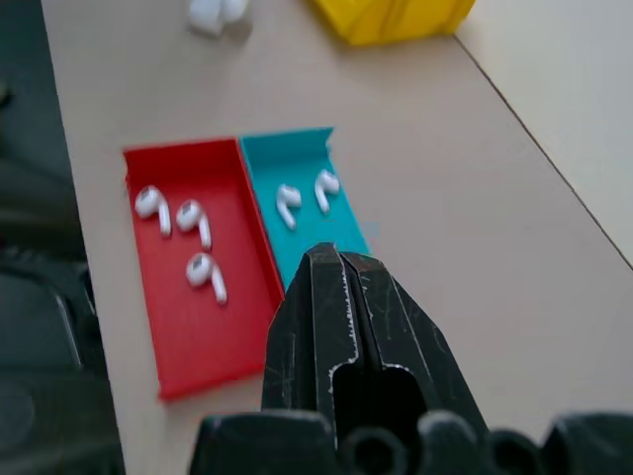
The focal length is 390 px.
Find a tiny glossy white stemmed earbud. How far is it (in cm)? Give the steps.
Pixel: (203, 269)
Opposite edges: (190, 260), (227, 297)
Apparent size = sqrt((227 - 190)^2 + (297 - 260)^2) = 52 px
Physical size: about 3.1 cm
Distance = focal length * physical size / apparent size = 390 * 3.1 / 52 = 23.2 cm
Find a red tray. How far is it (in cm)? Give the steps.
Pixel: (210, 343)
Opposite edges: (190, 144), (227, 380)
Apparent size = sqrt((227 - 190)^2 + (380 - 144)^2) = 239 px
Physical size: about 14.6 cm
Distance = focal length * physical size / apparent size = 390 * 14.6 / 239 = 23.8 cm
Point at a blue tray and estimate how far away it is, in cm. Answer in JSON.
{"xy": [291, 158], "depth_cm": 29.2}
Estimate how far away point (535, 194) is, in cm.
32.6
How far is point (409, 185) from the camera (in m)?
0.30
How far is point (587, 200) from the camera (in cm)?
33.3
